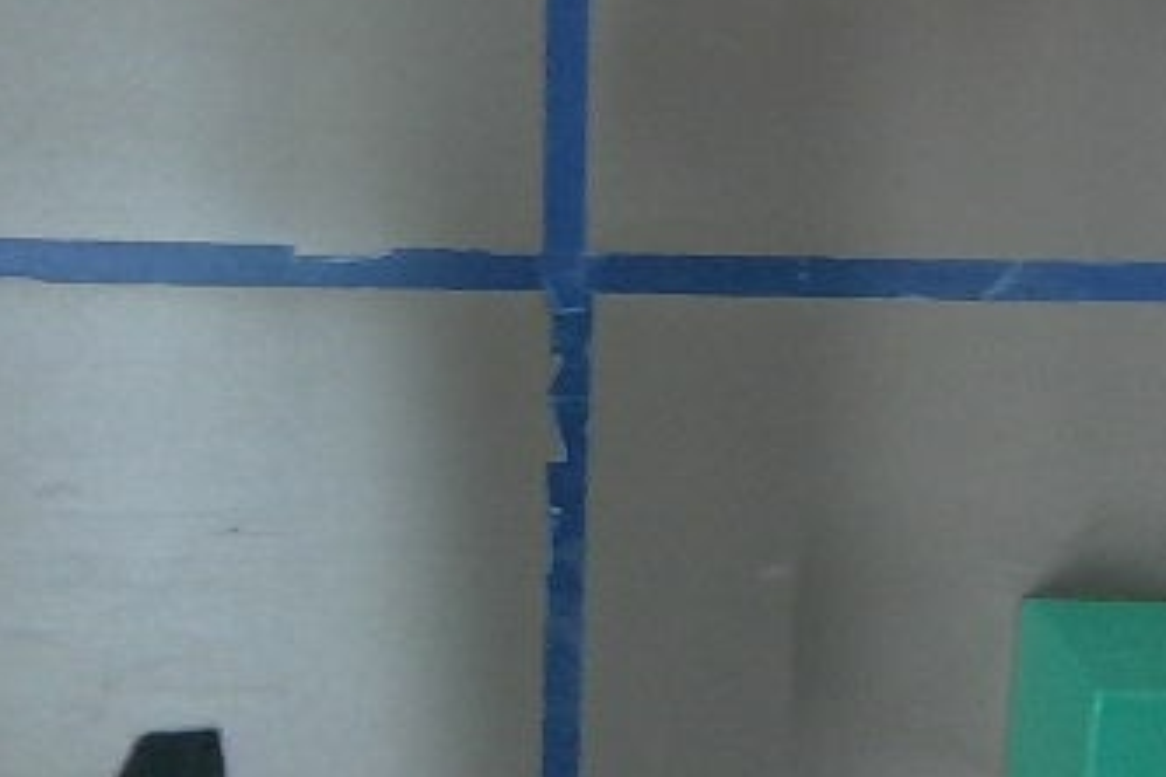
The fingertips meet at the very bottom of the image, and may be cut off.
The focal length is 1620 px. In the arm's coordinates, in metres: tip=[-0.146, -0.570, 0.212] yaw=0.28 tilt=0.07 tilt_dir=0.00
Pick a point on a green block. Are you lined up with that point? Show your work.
Green block: pixel (1129, 684)
Going straight down, the gripper lands at: (576, 294)
Gap right in the picture ≈ 0.118 m
Gap up in the picture ≈ -0.083 m
Picture right, in the arm's axes = (cos(yaw), sin(yaw)) = (cos(0.28), sin(0.28)) = (0.961, 0.276)
Picture up, in the arm's axes = (-sin(yaw), cos(yaw)) = (-0.276, 0.961)
Move = gap right × picture right + gap up × picture up = 0.118 × (0.961, 0.276) + (-0.083) × (-0.276, 0.961) = (0.136, -0.047) m
Target = tip + move = (-0.146, -0.570) + (0.136, -0.047) = (-0.010, -0.617) m
Distance to move = √(0.136² + (-0.047)²) = 0.144 m
Lined up (within 0.02 m)? 0.144 ≥ 0.02, so no
